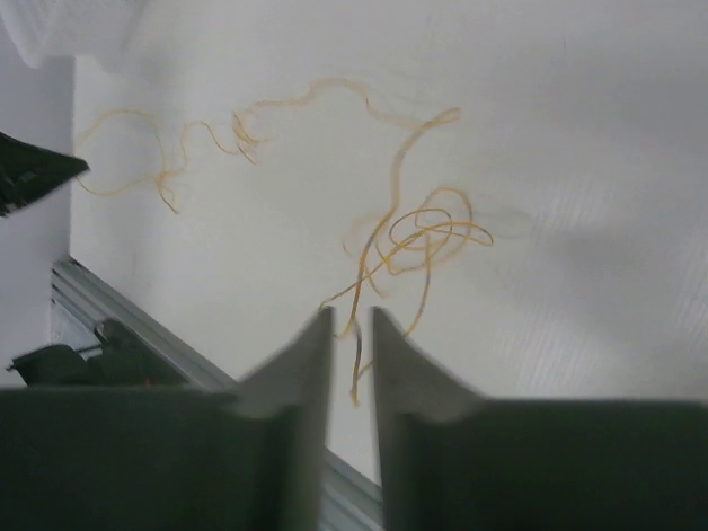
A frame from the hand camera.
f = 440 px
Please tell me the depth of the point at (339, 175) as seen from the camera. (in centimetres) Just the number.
39.9
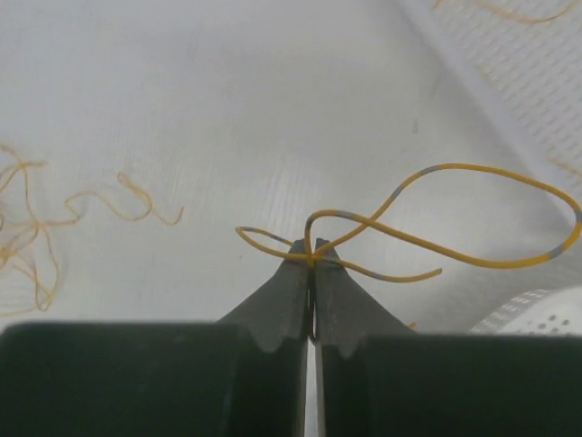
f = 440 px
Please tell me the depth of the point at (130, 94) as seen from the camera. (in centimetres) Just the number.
41.5
